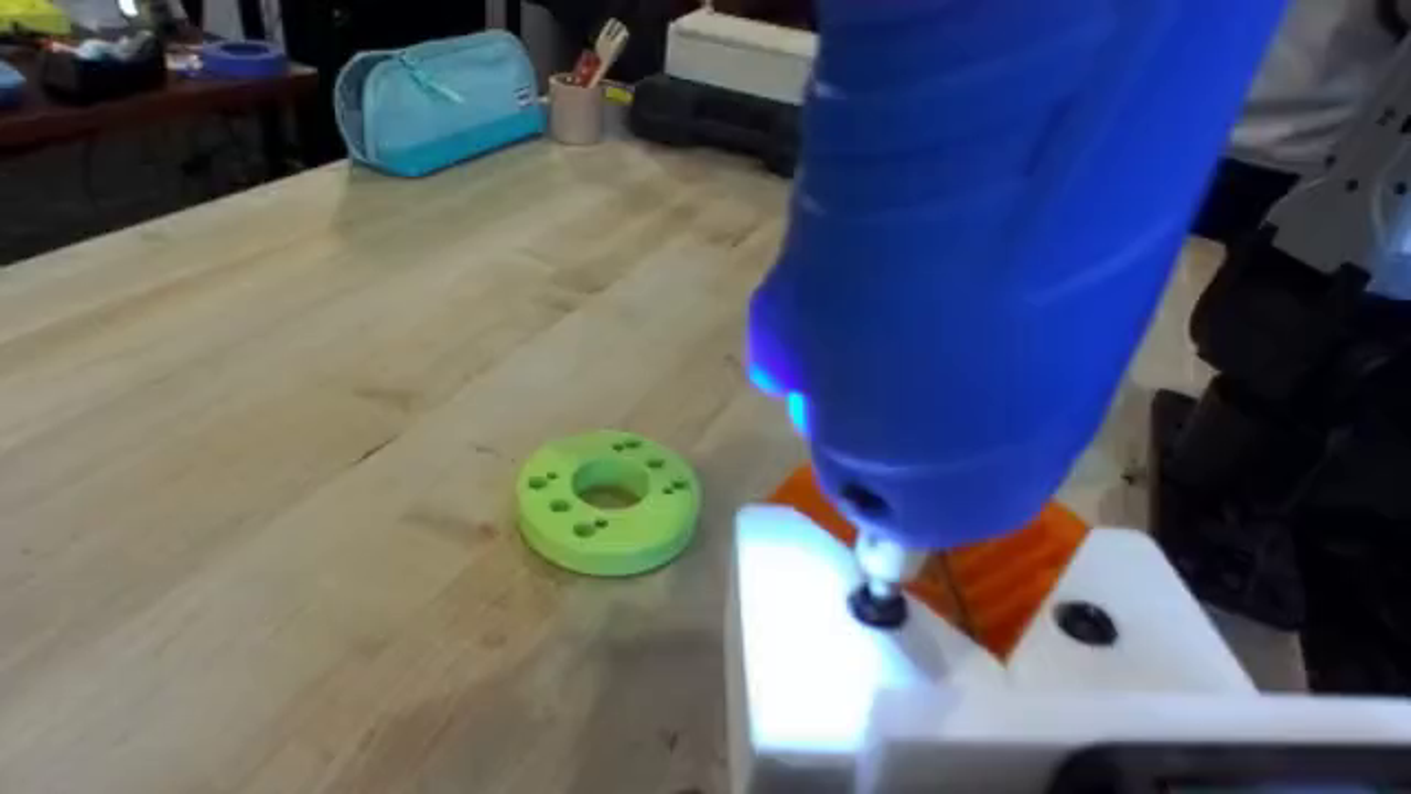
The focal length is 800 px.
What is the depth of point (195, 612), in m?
0.34
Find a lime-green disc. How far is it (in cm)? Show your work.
Position in the image: (605, 488)
Edges: (519, 502), (699, 502)
Span in pixels = 699 - 519 = 180 px
Actual span ≈ 8.8 cm
Distance from the camera = focal length × actual span / span in pixels = 800 × 8.8 / 180 = 39.1 cm
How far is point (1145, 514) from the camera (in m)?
0.47
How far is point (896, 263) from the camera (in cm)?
10.9
